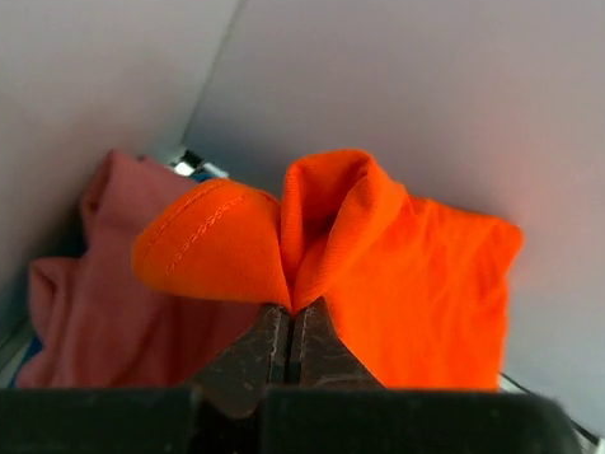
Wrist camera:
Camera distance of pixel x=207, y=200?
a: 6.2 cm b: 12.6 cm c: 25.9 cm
b
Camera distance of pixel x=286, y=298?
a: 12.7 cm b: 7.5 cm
a
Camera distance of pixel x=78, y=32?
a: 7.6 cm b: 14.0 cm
b
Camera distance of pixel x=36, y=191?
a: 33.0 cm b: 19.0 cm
b
